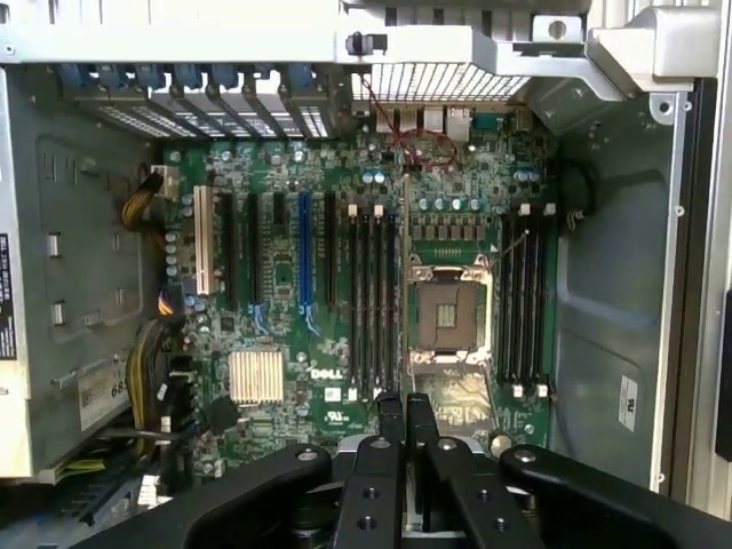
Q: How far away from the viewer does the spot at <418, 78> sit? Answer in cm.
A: ~25.6 cm
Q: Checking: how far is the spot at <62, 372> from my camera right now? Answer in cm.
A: ~25.6 cm
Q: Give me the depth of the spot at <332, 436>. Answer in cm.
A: ~38.5 cm
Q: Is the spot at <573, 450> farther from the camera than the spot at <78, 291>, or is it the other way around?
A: the spot at <573, 450>
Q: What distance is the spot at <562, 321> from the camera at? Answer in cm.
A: ~36.3 cm
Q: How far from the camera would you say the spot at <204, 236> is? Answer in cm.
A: ~35.4 cm
